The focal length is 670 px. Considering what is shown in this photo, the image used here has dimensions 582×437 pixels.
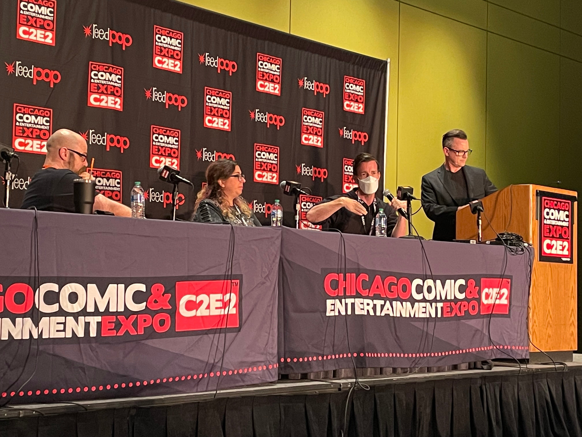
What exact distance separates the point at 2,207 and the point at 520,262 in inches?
102

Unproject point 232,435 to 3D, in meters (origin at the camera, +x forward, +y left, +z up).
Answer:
(2.57, 0.22, -0.83)

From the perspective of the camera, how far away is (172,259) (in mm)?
2469

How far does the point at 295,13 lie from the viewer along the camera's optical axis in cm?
532

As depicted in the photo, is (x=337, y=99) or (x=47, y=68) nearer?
(x=47, y=68)

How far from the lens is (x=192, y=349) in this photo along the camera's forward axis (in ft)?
8.20

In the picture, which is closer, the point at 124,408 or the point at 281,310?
the point at 124,408

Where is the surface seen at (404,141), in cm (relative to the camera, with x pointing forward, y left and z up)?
(597, -100, 68)

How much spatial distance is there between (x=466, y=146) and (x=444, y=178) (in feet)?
0.81

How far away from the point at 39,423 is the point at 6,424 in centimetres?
10

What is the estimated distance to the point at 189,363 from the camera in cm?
248

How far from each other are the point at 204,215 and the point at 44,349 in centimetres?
168

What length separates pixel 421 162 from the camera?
6090 mm

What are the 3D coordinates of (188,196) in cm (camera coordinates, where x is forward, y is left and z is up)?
(450, 69, 15)

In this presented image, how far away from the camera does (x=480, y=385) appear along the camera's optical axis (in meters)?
3.39

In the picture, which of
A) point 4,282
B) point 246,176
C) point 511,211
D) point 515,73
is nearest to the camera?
point 4,282

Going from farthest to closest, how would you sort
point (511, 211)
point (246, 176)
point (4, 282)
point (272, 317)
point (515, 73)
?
point (515, 73), point (246, 176), point (511, 211), point (272, 317), point (4, 282)

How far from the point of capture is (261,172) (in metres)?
4.91

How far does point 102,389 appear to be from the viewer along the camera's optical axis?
227 centimetres

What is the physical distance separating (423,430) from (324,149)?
266 centimetres

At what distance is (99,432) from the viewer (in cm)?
224

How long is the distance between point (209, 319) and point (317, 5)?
365 centimetres

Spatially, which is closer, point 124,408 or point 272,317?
point 124,408
